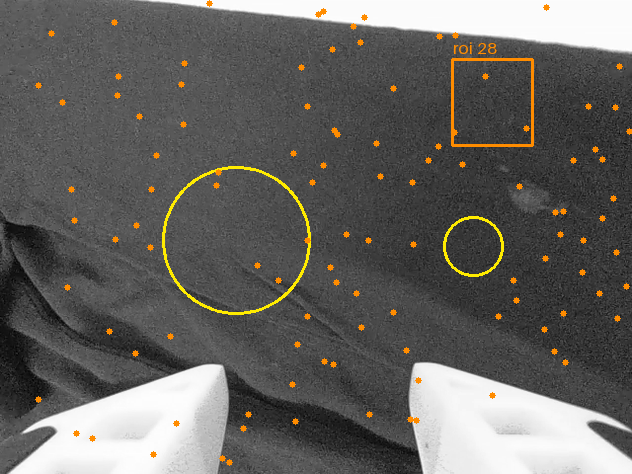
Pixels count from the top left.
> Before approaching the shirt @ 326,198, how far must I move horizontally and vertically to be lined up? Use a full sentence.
The in-plane displacement between the gripper axis and the shirt @ 326,198 amounts to 0.3 cm to the right and 2.7 cm up.
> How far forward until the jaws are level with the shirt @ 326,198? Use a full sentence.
The axial distance from the jaws to the shirt @ 326,198 is 5.4 cm.
